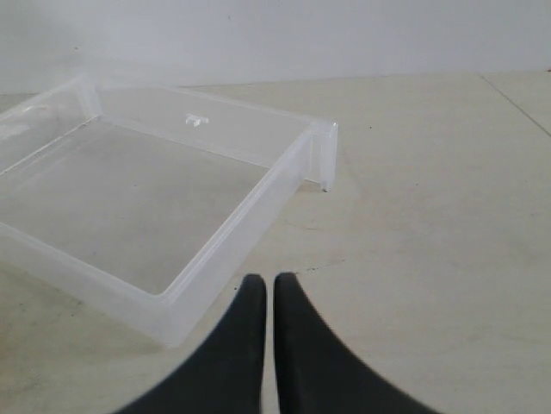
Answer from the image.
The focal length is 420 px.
Prompt: Work out how far the spot at pixel <95, 216> is from the camera's viewpoint. I need it in cm. Roughly is fine. Return JSON.
Response: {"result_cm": 41}

Prompt: distance from camera to the spot at pixel <517, 78>? I need it in cm. Roughly is fine. Return JSON.
Response: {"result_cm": 65}

Prompt: Checking: how far is the spot at pixel <418, 348> from my camera right now? I need it in cm. Roughly is fine. Return JSON.
Response: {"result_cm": 29}

Prompt: Estimate the distance from the camera to the spot at pixel <444, 100>. I need it in cm. Roughly is fine. Return JSON.
Response: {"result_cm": 60}

Prompt: Of the spot at pixel <432, 20> and the spot at pixel <192, 388>, is the latter farther from the camera? Return JSON.
Response: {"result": false}

Prompt: What depth would a depth sensor at the camera report for the spot at pixel <340, 188>? I need it in cm. Roughly is fine. Return JSON.
Response: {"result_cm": 44}

Prompt: what's the real distance the spot at pixel <418, 348> to the spot at pixel <192, 388>
I need it in cm. Roughly is fine. Return JSON.
Response: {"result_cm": 26}

Prompt: Estimate the true distance between the spot at pixel <95, 216> and the spot at pixel <444, 100>. I need it in cm. Roughly is fine. Return JSON.
Response: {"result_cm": 48}

